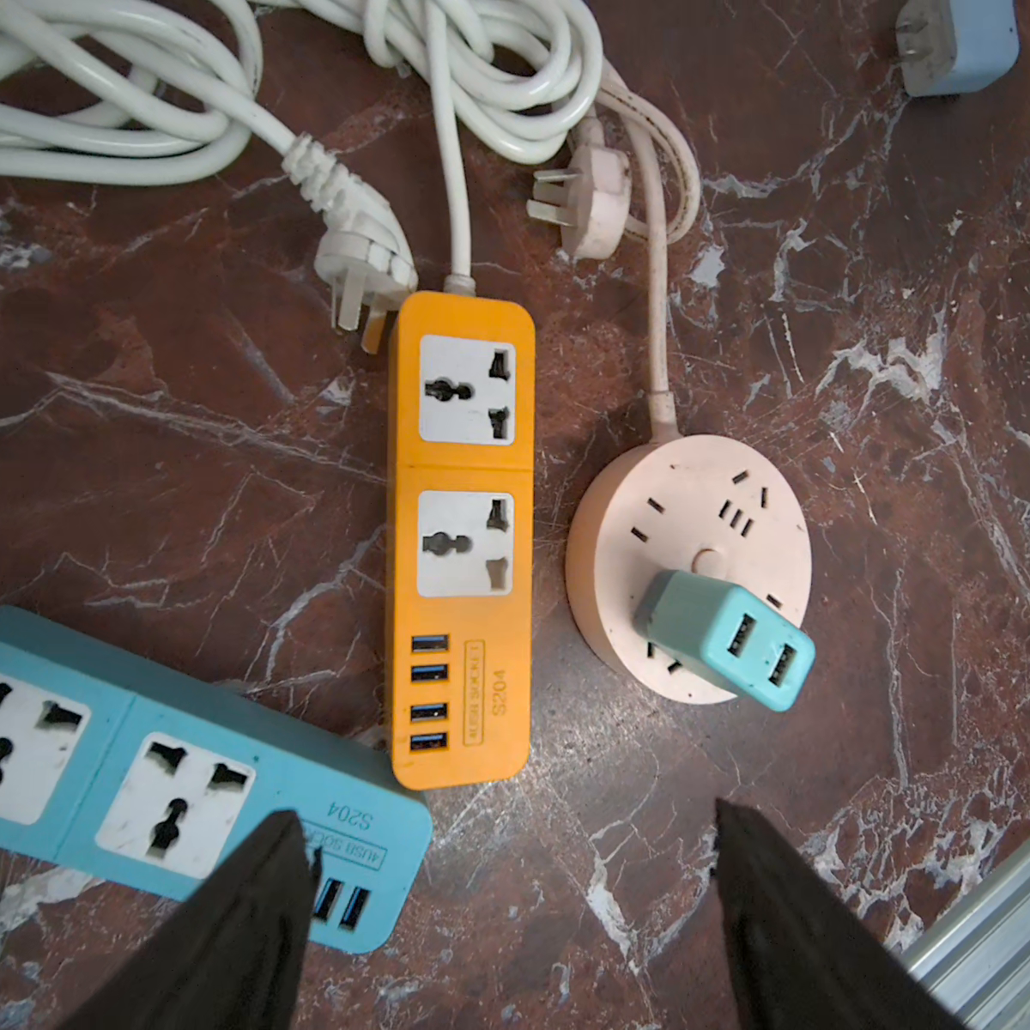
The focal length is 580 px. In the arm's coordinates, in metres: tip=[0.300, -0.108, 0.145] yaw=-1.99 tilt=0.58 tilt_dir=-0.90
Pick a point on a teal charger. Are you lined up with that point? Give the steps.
Teal charger: pixel (37, 742)
Where the gripper would land: (422, 686)
Error right in the image ≈ -0.109 m
Error up in the image ≈ -0.007 m
Image right, in the arm's axes = (cos(yaw), sin(yaw)) = (cos(-1.99), sin(-1.99)) = (-0.407, -0.913)
Image up, in the arm's axes = (-sin(yaw), cos(yaw)) = (0.913, -0.407)
Move = error right · image right + error up · image up = -0.109 · (-0.407, -0.913) + (-0.007) · (0.913, -0.407) = (0.038, 0.102) m
New position = tip + move = (0.300, -0.108) + (0.038, 0.102) = (0.338, -0.006) m
Length of the move = √(0.038² + 0.102²) = 0.109 m
Lined up (within 0.02 m)? 0.109 ≥ 0.02, so no
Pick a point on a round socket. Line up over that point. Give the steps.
Round socket: pixel (695, 505)
Where the gripper would land: (422, 686)
Error right in the image ≈ 0.109 m
Error up in the image ≈ 0.058 m
Image right, in the arm's axes = (cos(yaw), sin(yaw)) = (cos(-1.99), sin(-1.99)) = (-0.407, -0.913)
Image up, in the arm's axes = (-sin(yaw), cos(yaw)) = (0.913, -0.407)
Move = error right · image right + error up · image up = 0.109 · (-0.407, -0.913) + 0.058 · (0.913, -0.407) = (0.009, -0.123) m
New position = tip + move = (0.300, -0.108) + (0.009, -0.123) = (0.309, -0.231) m
Length of the move = √(0.009² + (-0.123)²) = 0.123 m
Lined up to begin with (within 0.02 m)? 0.123 ≥ 0.02, so no
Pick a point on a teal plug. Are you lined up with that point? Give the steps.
Teal plug: pixel (700, 616)
Where the gripper would land: (422, 686)
Error right in the image ≈ 0.083 m
Error up in the image ≈ 0.023 m
Image right, in the arm's axes = (cos(yaw), sin(yaw)) = (cos(-1.99), sin(-1.99)) = (-0.407, -0.913)
Image up, in the arm's axes = (-sin(yaw), cos(yaw)) = (0.913, -0.407)
Move = error right · image right + error up · image up = 0.083 · (-0.407, -0.913) + 0.023 · (0.913, -0.407) = (-0.013, -0.085) m
New position = tip + move = (0.300, -0.108) + (-0.013, -0.085) = (0.287, -0.193) m
Length of the move = √((-0.013)² + (-0.085)²) = 0.086 m
Lined up (within 0.02 m)? 0.086 ≥ 0.02, so no
